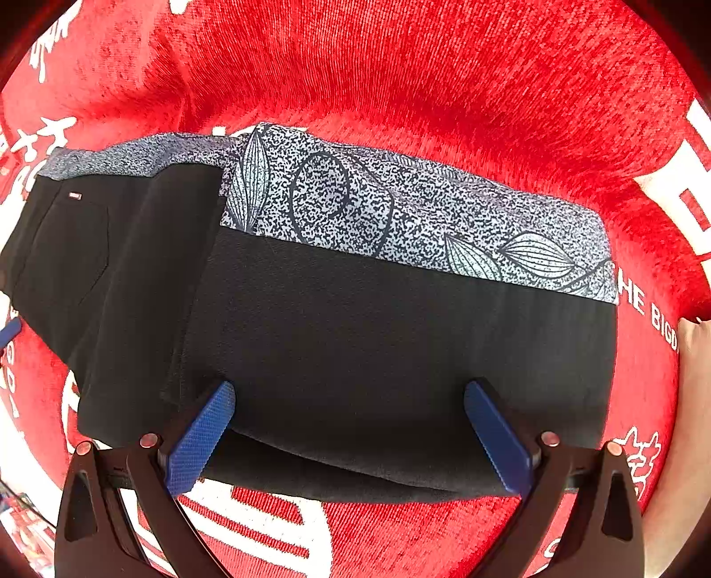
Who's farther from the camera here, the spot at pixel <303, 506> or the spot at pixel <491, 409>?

The spot at pixel <303, 506>.

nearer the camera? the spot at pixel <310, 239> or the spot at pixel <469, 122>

The spot at pixel <310, 239>.

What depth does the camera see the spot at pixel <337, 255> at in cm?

10.8 cm.

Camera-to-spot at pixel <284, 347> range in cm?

10.2 cm.

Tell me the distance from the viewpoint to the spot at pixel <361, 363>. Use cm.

10.1 cm.

